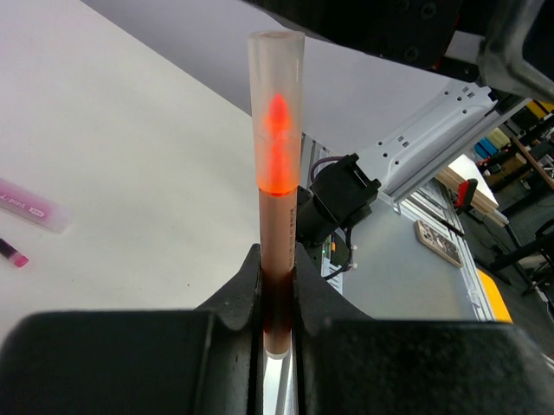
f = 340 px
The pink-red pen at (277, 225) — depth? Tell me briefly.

Roughly 0.099 metres from the viewpoint.

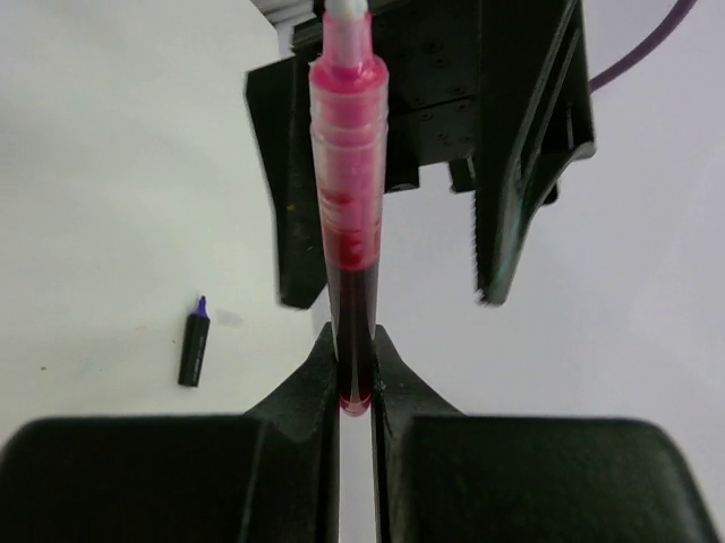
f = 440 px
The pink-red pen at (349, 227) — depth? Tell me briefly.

Roughly 0.082 metres from the viewpoint.

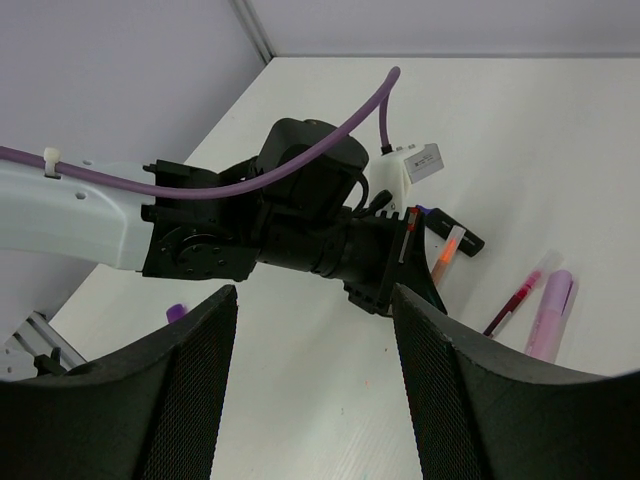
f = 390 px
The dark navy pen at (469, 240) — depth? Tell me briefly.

Roughly 0.439 metres from the viewpoint.

